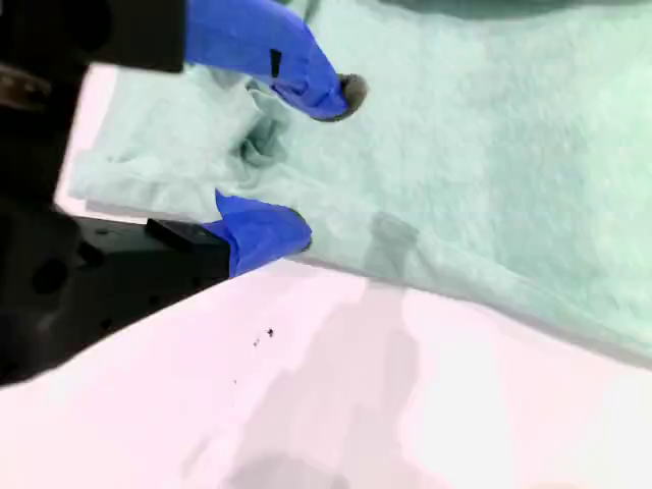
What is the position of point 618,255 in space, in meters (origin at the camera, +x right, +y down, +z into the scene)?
(0.085, 0.007, 0.142)

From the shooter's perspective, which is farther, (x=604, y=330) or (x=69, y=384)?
(x=69, y=384)

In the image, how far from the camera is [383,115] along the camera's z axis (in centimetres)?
19.4

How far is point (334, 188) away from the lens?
0.186 metres

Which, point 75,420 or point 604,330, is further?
point 75,420

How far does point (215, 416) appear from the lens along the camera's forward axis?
0.611 feet

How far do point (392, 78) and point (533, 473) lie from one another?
17.3 centimetres

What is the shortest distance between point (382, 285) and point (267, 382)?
0.212ft

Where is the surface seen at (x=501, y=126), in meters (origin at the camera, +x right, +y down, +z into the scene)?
(0.059, -0.046, 0.170)

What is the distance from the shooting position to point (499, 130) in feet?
0.558

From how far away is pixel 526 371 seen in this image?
0.143 m

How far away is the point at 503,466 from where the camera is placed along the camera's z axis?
0.137 meters

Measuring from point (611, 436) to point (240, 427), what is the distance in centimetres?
13.1

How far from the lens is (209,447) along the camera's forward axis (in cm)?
18.2

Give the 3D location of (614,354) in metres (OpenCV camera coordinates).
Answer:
(0.080, 0.039, 0.135)

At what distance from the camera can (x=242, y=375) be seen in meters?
0.187

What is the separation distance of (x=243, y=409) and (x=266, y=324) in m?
0.037

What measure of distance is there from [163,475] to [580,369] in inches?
6.64

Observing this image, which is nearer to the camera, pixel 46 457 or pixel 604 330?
pixel 604 330

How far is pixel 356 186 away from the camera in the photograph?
18.5 centimetres

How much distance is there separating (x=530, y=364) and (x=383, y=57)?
15.7 centimetres
